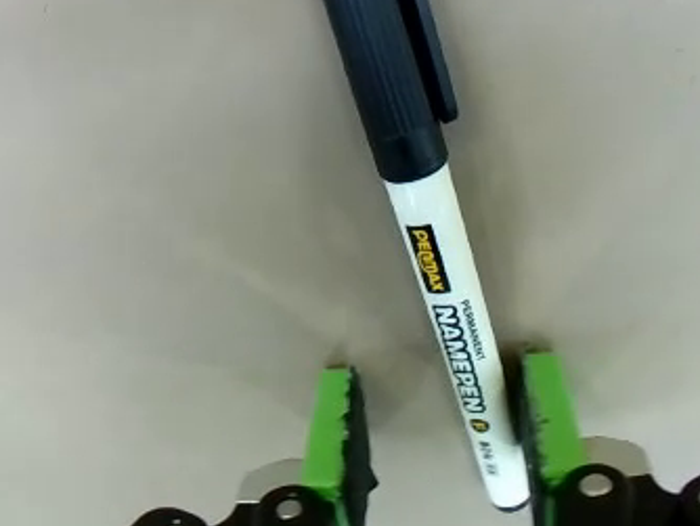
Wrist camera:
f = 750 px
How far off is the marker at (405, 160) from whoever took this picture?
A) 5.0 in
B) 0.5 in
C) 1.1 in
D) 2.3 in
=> A
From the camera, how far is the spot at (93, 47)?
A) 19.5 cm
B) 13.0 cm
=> B
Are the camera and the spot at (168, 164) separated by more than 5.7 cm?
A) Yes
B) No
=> A
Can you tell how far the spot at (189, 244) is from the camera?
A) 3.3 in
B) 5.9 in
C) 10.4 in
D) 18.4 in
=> B
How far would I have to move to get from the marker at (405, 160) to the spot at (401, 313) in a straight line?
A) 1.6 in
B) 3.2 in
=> A
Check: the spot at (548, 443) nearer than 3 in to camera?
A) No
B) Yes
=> A
